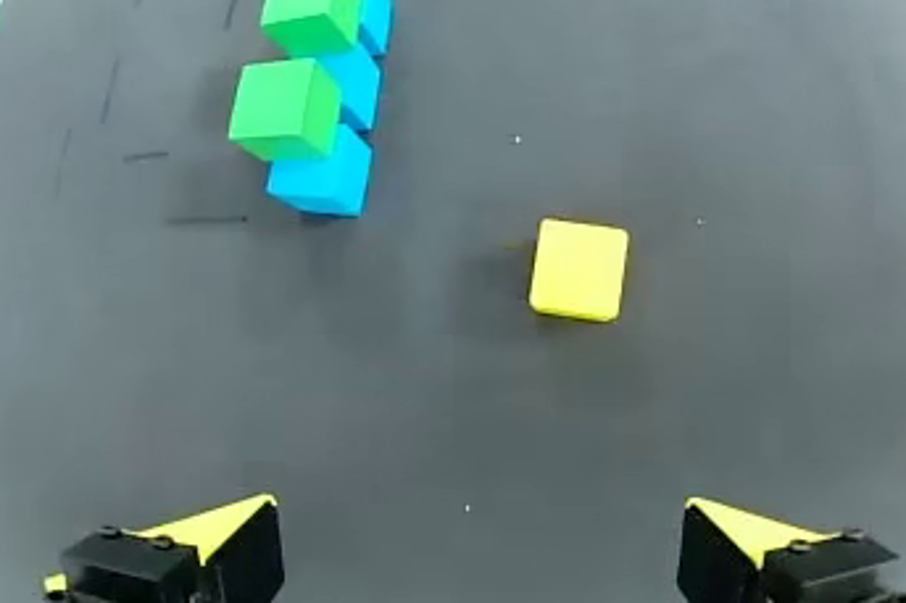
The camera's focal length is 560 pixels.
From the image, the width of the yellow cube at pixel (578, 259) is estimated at 0.03 meters.
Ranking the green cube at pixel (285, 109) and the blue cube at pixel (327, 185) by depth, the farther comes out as the blue cube.
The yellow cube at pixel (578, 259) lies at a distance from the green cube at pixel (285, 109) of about 0.11 meters.
